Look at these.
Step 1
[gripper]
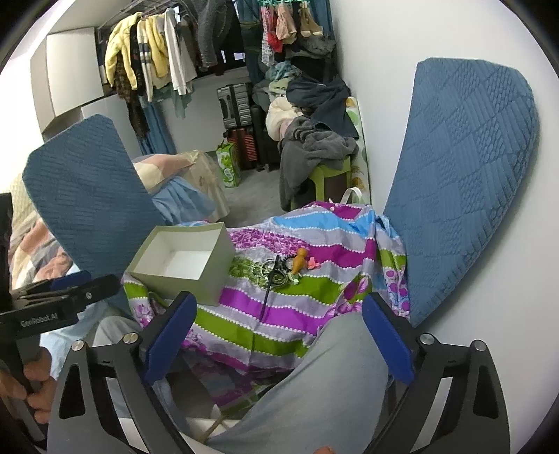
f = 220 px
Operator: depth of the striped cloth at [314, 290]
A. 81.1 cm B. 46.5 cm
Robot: B
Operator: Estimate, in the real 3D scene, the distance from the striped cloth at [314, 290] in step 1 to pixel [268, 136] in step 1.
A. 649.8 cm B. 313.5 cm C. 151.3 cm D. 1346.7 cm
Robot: C
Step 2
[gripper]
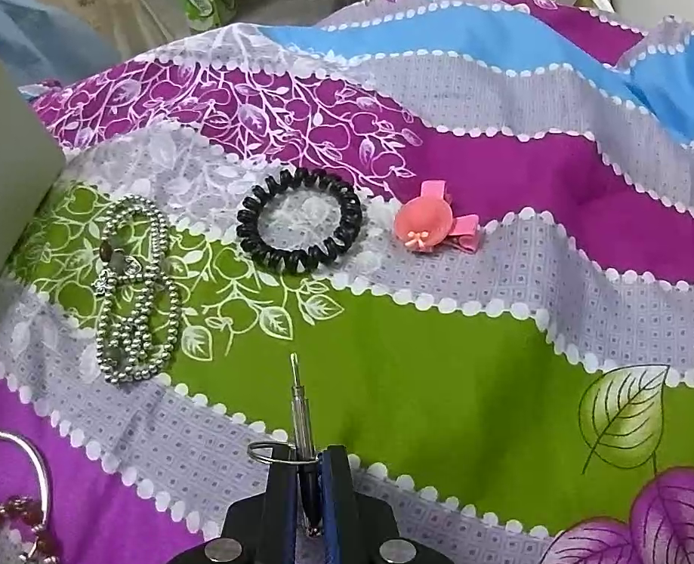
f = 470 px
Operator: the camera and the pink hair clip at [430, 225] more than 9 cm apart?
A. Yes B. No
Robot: A
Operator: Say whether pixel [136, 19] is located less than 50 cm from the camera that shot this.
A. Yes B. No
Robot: B
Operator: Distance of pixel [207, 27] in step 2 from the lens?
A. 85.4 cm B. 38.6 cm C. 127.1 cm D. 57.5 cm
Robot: C
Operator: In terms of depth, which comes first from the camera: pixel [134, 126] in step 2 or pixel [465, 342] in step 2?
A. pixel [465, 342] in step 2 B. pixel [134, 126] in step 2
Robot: A
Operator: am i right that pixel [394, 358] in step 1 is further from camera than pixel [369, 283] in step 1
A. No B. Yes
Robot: A
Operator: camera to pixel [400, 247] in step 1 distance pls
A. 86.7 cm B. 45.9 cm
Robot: B
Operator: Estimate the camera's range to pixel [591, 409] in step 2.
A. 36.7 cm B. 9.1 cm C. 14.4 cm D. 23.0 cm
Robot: C
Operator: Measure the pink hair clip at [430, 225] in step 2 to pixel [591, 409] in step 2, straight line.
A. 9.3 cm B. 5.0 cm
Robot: A
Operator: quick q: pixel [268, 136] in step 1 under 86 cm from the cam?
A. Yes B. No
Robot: B
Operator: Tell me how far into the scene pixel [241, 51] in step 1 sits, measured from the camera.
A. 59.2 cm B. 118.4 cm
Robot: B
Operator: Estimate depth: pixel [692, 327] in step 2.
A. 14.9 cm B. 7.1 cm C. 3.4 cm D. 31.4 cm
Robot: A
